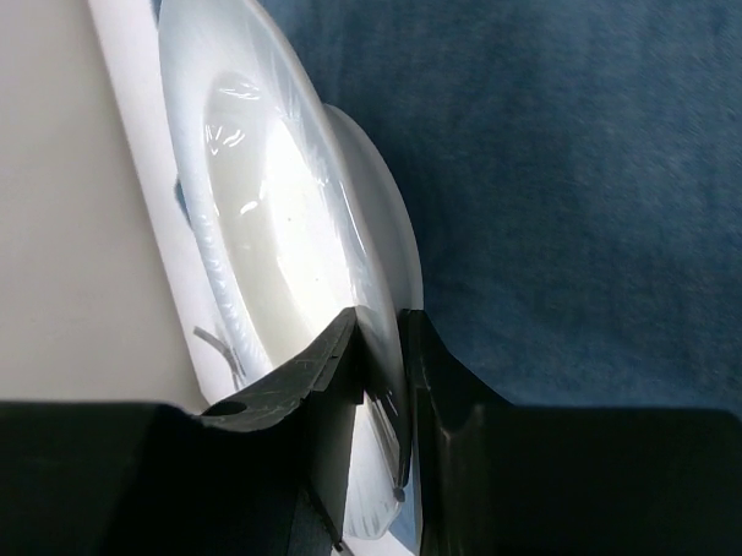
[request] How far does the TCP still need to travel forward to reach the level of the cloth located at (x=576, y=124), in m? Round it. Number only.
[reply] 0.02
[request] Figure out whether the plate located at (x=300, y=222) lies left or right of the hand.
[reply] left
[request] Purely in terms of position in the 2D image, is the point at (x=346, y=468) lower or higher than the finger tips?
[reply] lower
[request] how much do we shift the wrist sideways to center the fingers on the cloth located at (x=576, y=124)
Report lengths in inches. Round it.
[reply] right by 2
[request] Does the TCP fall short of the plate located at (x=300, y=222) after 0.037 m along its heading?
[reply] yes
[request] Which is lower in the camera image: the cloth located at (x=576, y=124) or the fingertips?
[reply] the fingertips
